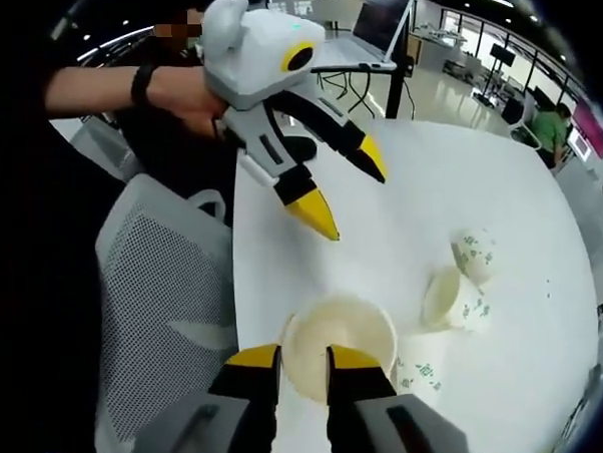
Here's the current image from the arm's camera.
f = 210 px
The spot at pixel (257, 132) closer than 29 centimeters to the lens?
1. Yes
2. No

1

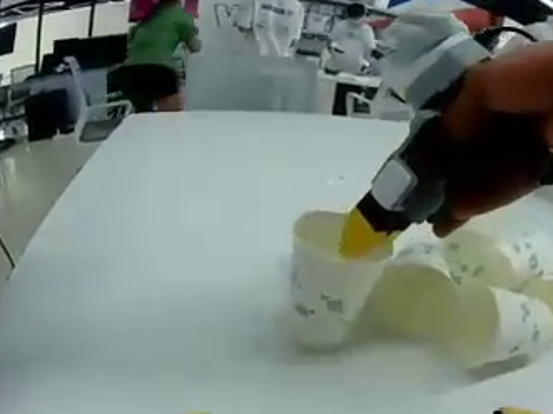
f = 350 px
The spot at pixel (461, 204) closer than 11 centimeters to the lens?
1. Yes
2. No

2

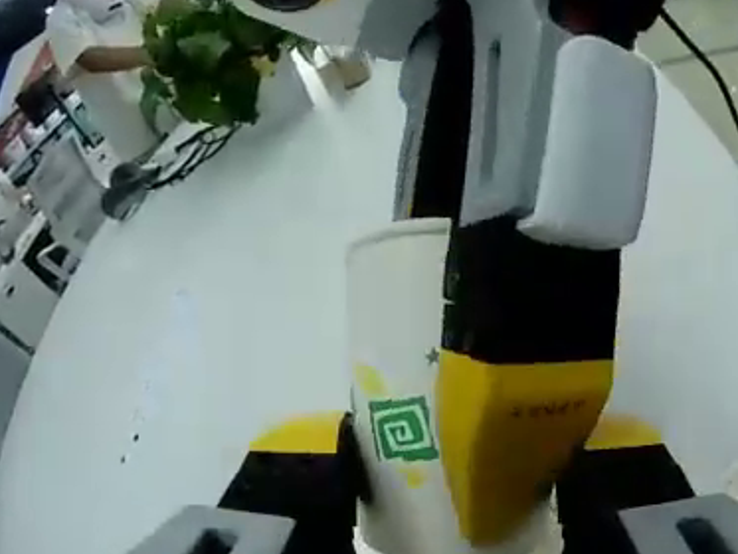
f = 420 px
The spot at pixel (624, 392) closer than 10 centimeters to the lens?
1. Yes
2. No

2

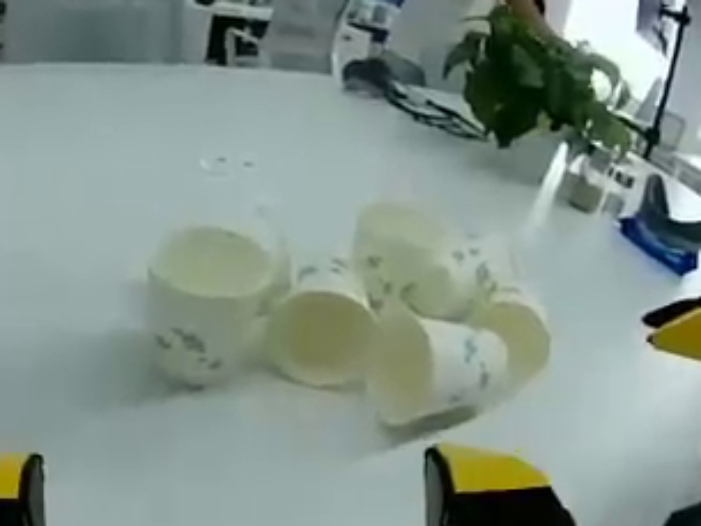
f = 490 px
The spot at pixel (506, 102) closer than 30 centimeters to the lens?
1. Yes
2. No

2

